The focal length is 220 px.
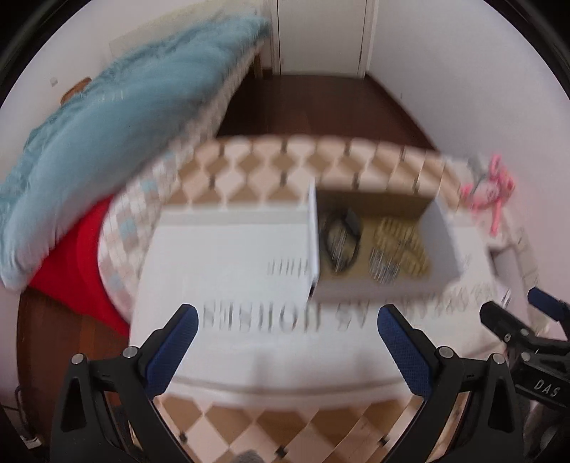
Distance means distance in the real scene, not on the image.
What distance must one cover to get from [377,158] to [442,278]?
25.5 cm

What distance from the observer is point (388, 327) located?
9.5 centimetres

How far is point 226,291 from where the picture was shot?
25.9 cm

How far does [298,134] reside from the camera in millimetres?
1135

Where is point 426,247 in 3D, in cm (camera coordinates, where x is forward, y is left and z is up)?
(26.9, -20.1, -0.8)

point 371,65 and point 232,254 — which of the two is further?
point 371,65

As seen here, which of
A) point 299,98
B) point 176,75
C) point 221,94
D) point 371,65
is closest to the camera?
point 176,75

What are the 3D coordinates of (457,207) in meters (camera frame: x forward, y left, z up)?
(0.321, -0.324, 0.066)

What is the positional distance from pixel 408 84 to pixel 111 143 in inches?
66.86

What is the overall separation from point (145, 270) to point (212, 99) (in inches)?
20.59

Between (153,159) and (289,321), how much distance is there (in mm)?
388

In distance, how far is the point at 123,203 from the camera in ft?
0.940

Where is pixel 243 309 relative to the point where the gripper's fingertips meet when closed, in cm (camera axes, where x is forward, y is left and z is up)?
(11.8, 5.2, -4.5)

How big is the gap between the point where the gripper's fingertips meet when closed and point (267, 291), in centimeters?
13.3

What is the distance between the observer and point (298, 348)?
226 millimetres

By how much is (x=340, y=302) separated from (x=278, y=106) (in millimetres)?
1465

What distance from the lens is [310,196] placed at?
0.240 metres

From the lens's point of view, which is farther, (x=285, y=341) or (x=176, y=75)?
(x=176, y=75)

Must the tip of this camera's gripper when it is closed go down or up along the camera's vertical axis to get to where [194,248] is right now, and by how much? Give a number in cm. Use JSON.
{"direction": "up", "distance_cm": 2.6}

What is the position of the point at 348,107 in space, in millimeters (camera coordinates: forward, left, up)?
(1311, -443, 965)

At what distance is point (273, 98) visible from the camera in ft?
4.492

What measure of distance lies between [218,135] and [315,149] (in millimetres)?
1007

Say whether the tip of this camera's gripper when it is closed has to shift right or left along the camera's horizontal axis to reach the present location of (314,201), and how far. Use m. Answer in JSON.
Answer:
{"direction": "right", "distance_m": 0.030}

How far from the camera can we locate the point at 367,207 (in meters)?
0.275

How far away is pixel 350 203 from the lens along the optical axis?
27.0cm

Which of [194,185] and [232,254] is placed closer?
[232,254]

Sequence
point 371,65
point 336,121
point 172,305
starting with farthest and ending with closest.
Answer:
point 371,65 > point 336,121 > point 172,305
